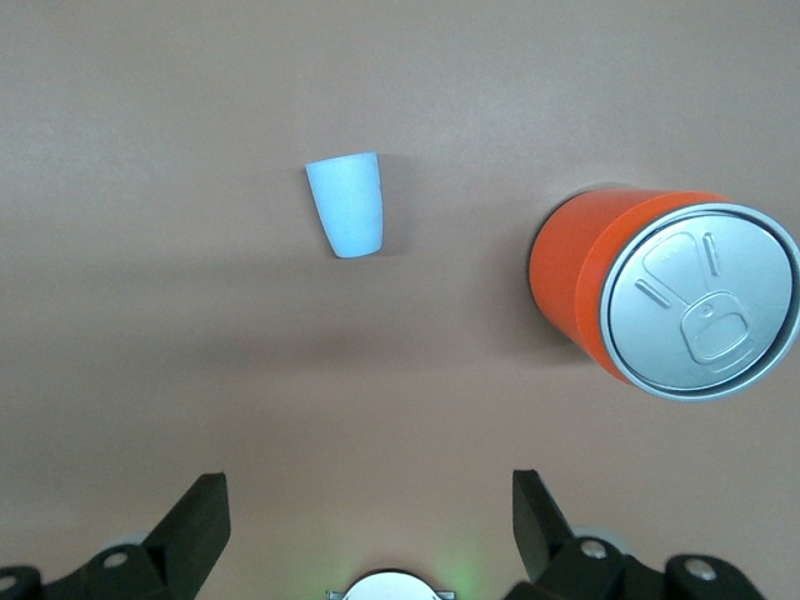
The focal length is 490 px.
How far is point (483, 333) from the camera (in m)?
0.602
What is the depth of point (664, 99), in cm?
53.3
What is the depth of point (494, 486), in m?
0.654
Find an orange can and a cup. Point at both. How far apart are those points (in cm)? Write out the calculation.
Orange can: pixel (670, 284), depth: about 37.7 cm
Cup: pixel (345, 181), depth: about 49.5 cm
Difference across the image: about 29.0 cm
Depth difference = 49.5 - 37.7 = 11.8 cm
Total distance = sqrt(difference across the image^2 + depth difference^2) = sqrt(29.0^2 + 11.8^2) = 31.3 cm
